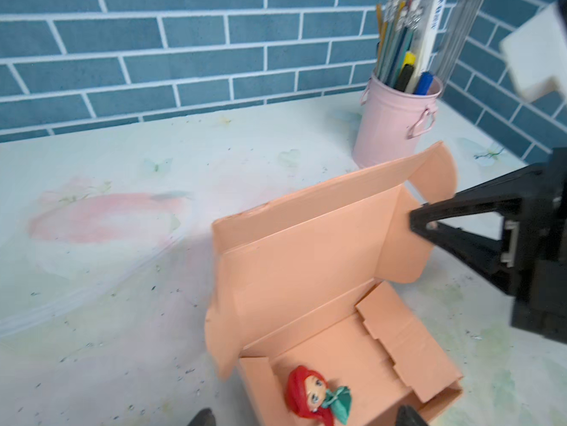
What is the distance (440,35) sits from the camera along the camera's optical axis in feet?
2.20

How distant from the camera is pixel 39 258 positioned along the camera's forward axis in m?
0.33

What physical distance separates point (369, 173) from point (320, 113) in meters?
0.43

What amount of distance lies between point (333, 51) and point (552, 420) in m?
0.60

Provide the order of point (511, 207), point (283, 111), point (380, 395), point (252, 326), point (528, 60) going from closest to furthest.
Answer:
point (528, 60)
point (511, 207)
point (252, 326)
point (380, 395)
point (283, 111)

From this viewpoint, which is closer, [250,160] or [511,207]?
[511,207]

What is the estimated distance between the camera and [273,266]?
0.599 feet

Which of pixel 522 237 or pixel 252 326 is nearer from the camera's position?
pixel 522 237

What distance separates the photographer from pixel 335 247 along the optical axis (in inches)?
8.18

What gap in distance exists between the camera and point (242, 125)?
1.720 feet

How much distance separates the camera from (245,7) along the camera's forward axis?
482 millimetres

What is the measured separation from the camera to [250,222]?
0.14 metres

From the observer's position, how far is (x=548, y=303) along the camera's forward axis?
12.7cm

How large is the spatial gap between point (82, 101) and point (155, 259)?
0.29 m

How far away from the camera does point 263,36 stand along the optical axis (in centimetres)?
51.8

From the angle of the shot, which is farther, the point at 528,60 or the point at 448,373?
the point at 448,373

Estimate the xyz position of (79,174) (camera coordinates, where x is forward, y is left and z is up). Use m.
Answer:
(0.419, 0.274, 0.045)

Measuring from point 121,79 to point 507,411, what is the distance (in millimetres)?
623

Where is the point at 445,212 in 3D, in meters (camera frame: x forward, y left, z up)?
(0.190, -0.112, -0.001)

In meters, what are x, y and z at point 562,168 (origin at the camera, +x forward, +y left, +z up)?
(0.153, -0.156, 0.023)

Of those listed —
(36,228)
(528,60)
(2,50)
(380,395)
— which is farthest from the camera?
(2,50)

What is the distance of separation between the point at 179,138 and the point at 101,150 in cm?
10.8

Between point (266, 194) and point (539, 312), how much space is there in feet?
1.06
